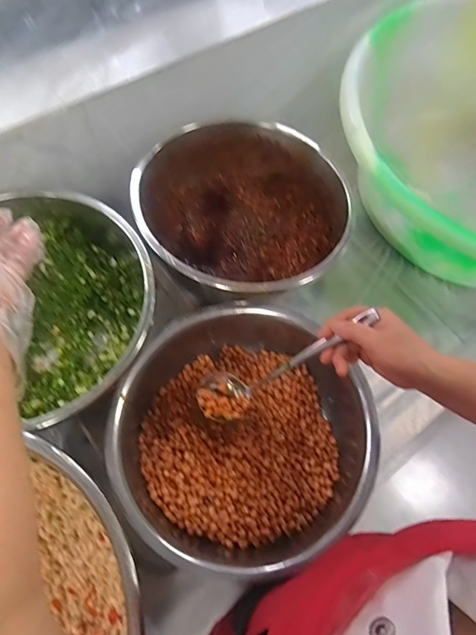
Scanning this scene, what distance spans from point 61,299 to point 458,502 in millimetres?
1365

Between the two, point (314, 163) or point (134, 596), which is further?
point (314, 163)

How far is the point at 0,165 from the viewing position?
22.89 inches

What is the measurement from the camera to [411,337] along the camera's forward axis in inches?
15.74

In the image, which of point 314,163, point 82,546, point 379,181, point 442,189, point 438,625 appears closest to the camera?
point 438,625

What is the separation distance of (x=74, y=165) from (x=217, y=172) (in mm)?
266

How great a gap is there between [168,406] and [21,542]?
0.369m

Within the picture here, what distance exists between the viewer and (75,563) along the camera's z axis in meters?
0.457

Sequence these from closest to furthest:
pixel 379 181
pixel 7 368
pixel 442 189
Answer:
1. pixel 7 368
2. pixel 379 181
3. pixel 442 189

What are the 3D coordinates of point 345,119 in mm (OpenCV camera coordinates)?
(176, -323, 669)

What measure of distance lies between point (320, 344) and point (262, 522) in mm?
250

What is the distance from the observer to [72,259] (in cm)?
66.6

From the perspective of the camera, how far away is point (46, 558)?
47.2cm

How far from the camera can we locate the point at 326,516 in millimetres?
549

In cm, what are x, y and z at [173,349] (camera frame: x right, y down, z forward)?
(-10.2, 5.1, 65.0)

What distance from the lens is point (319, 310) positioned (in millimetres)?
759

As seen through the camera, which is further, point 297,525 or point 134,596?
point 297,525

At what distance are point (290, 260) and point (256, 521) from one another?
0.396 meters

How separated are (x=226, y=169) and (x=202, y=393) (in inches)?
18.63

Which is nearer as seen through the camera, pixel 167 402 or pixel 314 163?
pixel 167 402

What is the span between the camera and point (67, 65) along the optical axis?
1.960 ft

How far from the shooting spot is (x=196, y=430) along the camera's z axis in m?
0.630

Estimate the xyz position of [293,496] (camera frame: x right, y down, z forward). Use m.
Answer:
(0.076, 0.242, 0.554)
